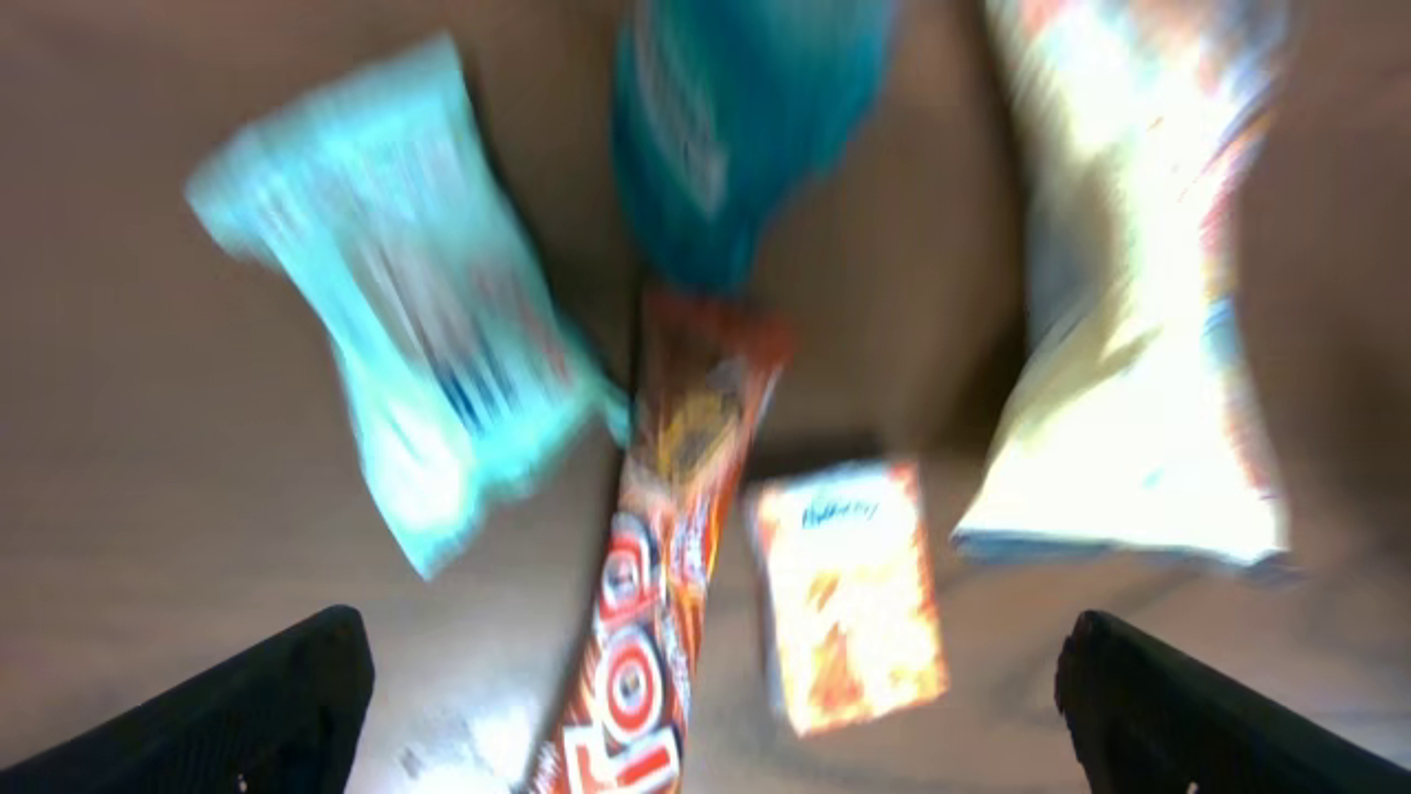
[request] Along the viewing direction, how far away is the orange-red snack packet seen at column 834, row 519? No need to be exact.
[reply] 216 millimeters.
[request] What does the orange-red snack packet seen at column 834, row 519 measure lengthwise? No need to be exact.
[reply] Roughly 77 millimeters at its longest.
